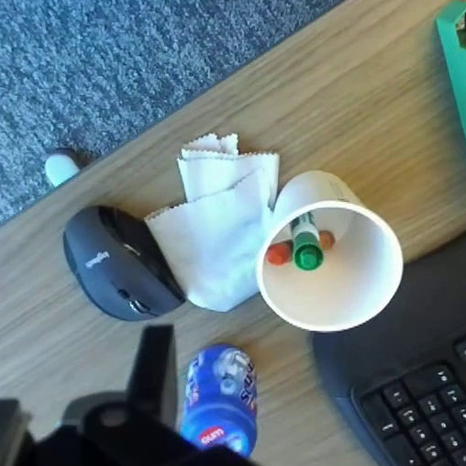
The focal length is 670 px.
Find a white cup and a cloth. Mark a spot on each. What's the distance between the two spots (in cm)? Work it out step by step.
White cup: pixel (333, 297), depth ~ 45.2 cm
Cloth: pixel (206, 230), depth ~ 50.7 cm
Gap across the image ~ 10.0 cm
Depth gap = 50.7 - 45.2 = 5.5 cm
Total distance = sqrt(gap across the image**2 + depth gap**2) = sqrt(10.0**2 + 5.5**2) = 11.4 cm
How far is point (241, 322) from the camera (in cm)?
55.2
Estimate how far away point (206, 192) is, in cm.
49.5
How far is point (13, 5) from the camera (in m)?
1.154
